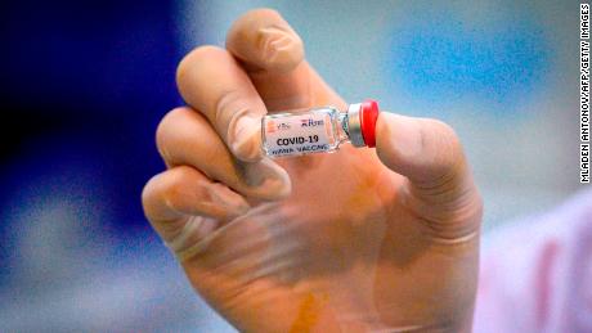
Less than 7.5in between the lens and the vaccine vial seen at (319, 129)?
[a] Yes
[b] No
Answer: [b] No
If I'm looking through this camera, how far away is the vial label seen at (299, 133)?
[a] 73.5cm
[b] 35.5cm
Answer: [b] 35.5cm
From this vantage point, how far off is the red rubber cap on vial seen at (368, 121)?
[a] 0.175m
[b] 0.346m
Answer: [b] 0.346m
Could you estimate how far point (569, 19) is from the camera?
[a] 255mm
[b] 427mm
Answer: [b] 427mm
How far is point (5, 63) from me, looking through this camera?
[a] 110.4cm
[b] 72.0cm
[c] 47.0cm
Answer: [c] 47.0cm
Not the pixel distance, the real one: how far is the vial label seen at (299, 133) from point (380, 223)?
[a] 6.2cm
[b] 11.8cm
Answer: [a] 6.2cm
